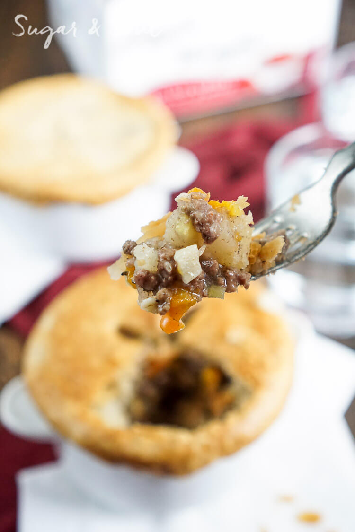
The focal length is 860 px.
longest dimension the hole in pie crust
Answer in cm. A rough figure will do.
4
What is the length of the forkful of meat filling seen at (196, 255) at its widest or tallest, whichever is longer? Answer in cm. A rough figure will do.
5
Which has the larger distance to the camera, the forkful of meat filling seen at (196, 255) or the hole in pie crust?
hole in pie crust
